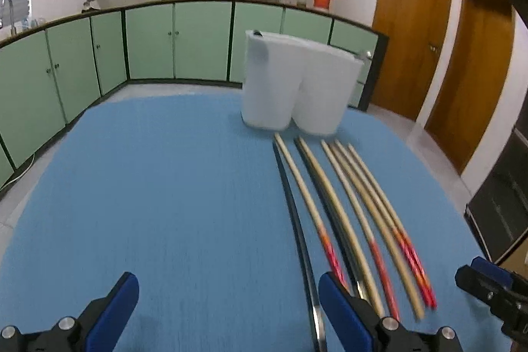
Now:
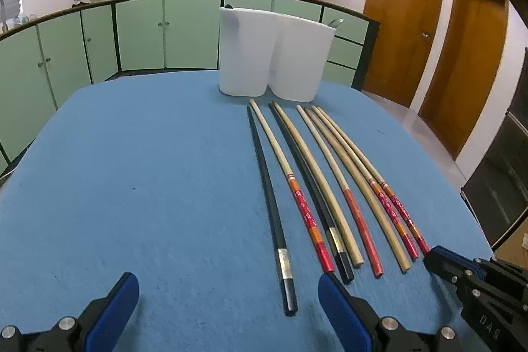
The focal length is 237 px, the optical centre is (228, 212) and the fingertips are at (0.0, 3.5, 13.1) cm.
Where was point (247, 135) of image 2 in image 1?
[274, 173]
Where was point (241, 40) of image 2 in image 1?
[269, 72]
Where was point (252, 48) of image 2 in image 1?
[278, 81]
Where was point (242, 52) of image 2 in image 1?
[269, 84]
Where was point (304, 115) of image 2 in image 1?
[329, 152]
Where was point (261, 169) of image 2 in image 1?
[291, 211]
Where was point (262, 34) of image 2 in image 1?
[289, 66]
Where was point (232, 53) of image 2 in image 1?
[258, 84]
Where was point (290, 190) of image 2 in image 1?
[317, 231]
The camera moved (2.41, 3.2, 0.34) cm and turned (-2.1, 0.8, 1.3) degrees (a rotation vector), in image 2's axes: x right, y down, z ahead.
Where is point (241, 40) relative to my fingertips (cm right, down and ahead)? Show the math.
Match in image 1: (269, 72)
Lens distortion: too large to triangulate
Depth ≈ 22.6 cm
Right of the camera ≈ 1.5 cm
Down from the camera ≈ -20.4 cm
Offset = (right, down, depth) − fingertips = (1.5, -20.4, 22.6) − (0.0, 3.5, 13.1) = (1.5, -23.9, 9.5) cm
Would the fingertips close on that exact spot? no
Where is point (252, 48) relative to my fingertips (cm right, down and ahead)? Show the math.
Match in image 1: (278, 81)
Lens distortion: too large to triangulate
Depth ≈ 23.5 cm
Right of the camera ≈ 2.8 cm
Down from the camera ≈ -19.7 cm
Offset = (right, down, depth) − fingertips = (2.8, -19.7, 23.5) − (0.0, 3.5, 13.1) = (2.8, -23.2, 10.4) cm
Would the fingertips close on that exact spot? no
